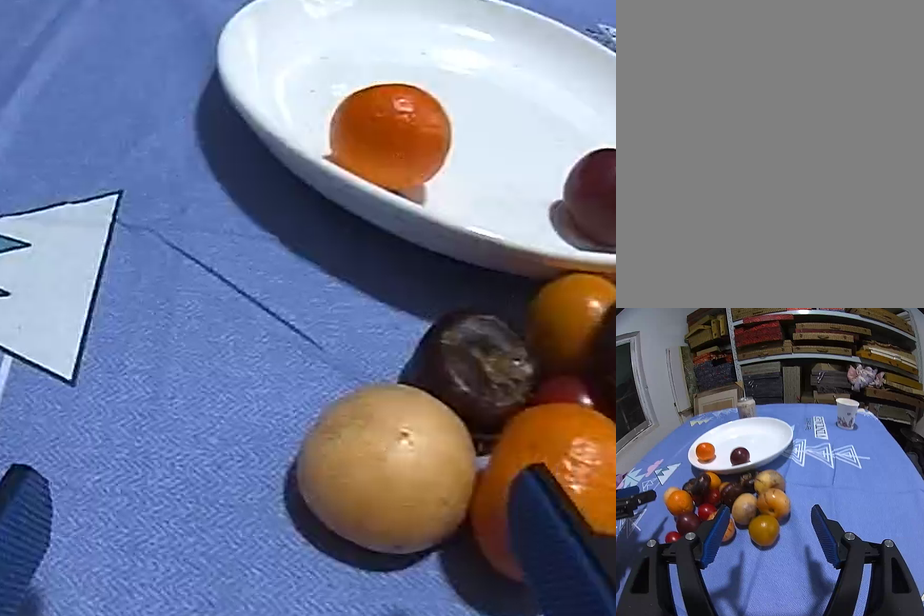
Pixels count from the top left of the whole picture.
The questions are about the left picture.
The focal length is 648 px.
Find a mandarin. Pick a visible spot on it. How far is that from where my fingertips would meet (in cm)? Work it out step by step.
Where the fingertips would meet: at (275, 472), depth ≈ 13.1 cm
Mandarin: at (389, 132), depth ≈ 22.2 cm
Forward = object depth − fingertip depth = 22.2 − 13.1 = 9.1 cm
Right of the fingertips ≈ 4.0 cm
Down from the fingertips ≈ -9.6 cm
Straight-line distance = √(forward² + right² + down²) = √(9.1² + 4.0² + (-9.6)²) = 13.8 cm
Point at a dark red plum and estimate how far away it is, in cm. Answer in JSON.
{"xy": [608, 195], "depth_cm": 22.8}
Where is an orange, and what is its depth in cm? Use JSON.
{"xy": [577, 463], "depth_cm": 13.7}
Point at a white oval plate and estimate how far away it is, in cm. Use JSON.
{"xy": [288, 53], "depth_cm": 31.8}
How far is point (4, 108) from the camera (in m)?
0.287
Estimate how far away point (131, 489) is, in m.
0.168
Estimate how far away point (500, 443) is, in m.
0.151
